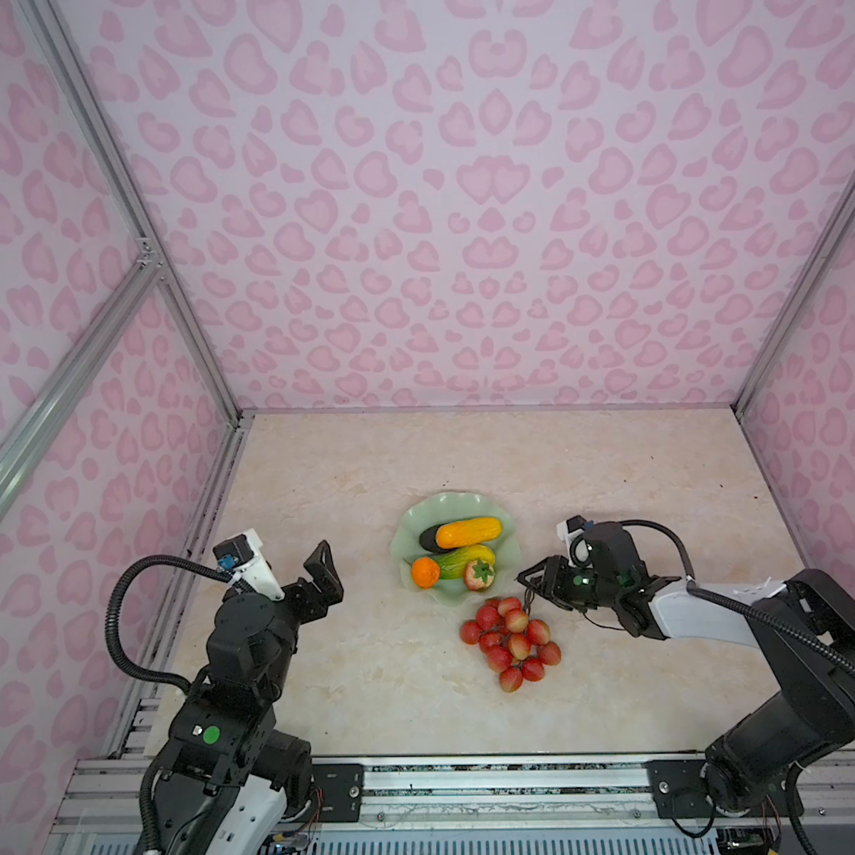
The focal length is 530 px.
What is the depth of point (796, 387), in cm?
108.8
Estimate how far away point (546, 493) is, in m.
1.079
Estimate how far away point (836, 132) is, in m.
0.830
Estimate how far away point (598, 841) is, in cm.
71.3
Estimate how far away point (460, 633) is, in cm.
88.6
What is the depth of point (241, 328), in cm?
109.5
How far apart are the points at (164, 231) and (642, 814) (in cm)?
119.3
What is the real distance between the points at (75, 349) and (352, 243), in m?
0.472
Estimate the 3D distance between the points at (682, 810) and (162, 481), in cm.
101.0
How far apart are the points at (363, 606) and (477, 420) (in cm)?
48.8
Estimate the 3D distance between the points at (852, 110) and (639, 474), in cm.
67.8
